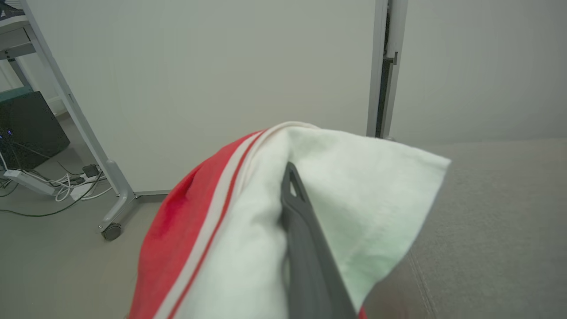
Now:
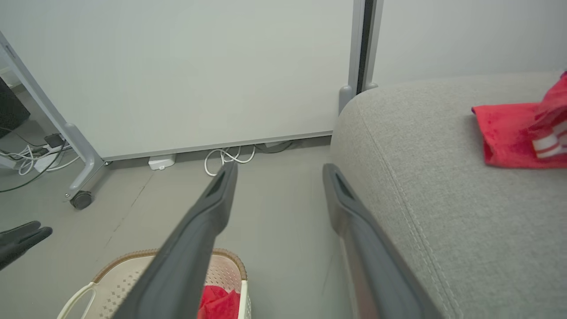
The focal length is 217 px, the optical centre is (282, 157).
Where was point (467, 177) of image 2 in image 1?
[477, 255]
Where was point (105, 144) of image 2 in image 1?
[138, 179]
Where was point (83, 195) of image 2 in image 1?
[114, 227]
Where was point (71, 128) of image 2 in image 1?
[111, 164]
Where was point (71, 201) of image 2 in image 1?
[102, 232]
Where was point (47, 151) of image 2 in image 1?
[83, 180]
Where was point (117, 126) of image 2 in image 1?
[152, 165]
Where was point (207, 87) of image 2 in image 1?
[237, 135]
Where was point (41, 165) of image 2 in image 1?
[76, 194]
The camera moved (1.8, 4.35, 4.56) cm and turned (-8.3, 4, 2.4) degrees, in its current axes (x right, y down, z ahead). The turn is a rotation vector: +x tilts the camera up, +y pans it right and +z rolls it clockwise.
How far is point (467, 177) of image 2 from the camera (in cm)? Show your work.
In image 1: (477, 255)
Lens distortion: too large to triangulate
Depth by eye ≈ 20.2 cm
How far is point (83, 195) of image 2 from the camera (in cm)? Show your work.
In image 1: (114, 227)
Lens distortion: too large to triangulate
Depth by eye ≈ 71.7 cm
